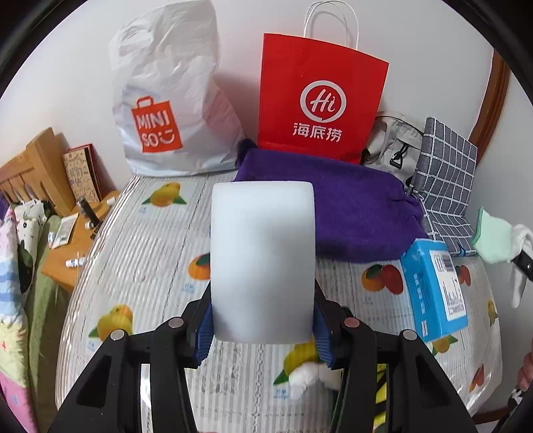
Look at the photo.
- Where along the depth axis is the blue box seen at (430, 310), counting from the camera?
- 19.5 cm
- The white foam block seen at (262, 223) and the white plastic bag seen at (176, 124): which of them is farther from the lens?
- the white plastic bag
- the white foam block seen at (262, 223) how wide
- 4.9 cm
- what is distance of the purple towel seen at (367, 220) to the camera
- 33.3 cm
